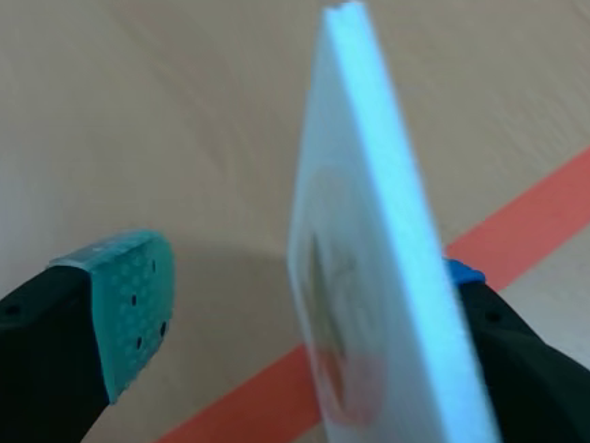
range to point column 292, row 409: 14 centimeters
distance from camera to point column 519, row 48: 19 centimeters
point column 278, row 72 depth: 18 centimeters
lens-to-point column 566, row 218 distance: 16 centimeters
sensor-to-point column 150, row 435 distance: 14 centimeters
